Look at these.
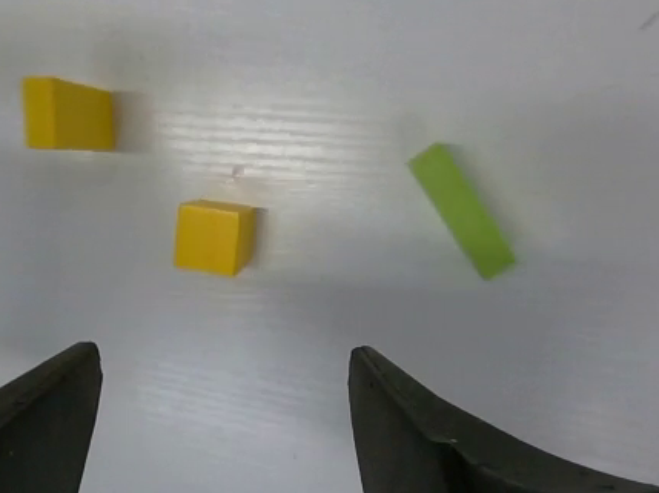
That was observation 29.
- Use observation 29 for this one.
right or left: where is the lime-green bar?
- Right
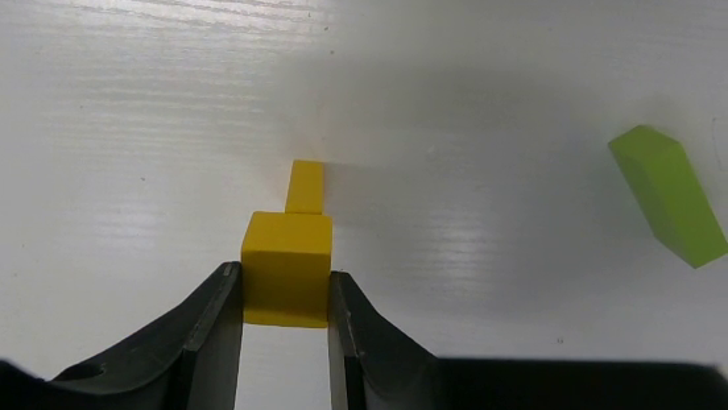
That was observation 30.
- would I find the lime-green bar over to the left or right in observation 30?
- Right
